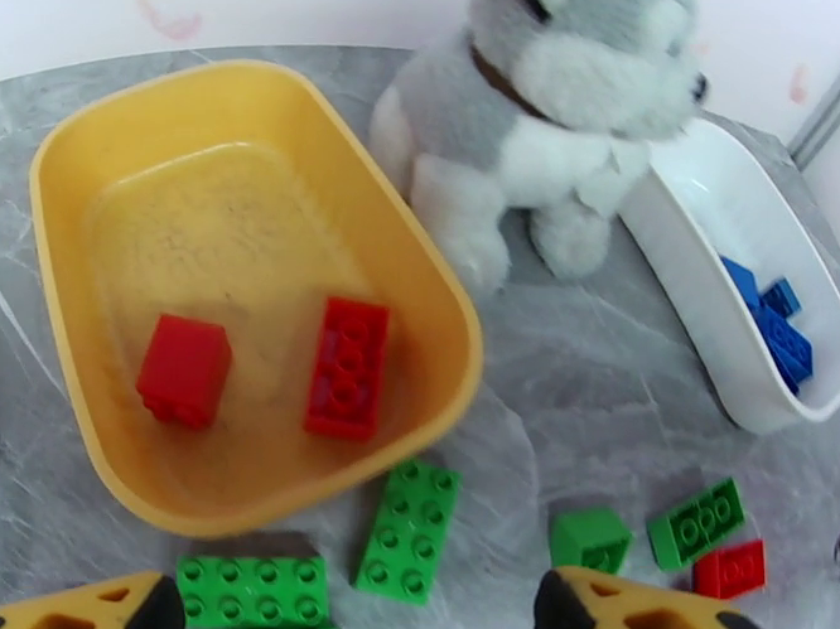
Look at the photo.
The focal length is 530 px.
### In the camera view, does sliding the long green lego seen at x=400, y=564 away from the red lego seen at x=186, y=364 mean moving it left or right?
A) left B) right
B)

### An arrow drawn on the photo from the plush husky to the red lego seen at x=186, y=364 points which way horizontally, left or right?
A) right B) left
B)

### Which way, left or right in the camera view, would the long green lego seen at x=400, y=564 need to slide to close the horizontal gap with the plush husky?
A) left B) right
B)

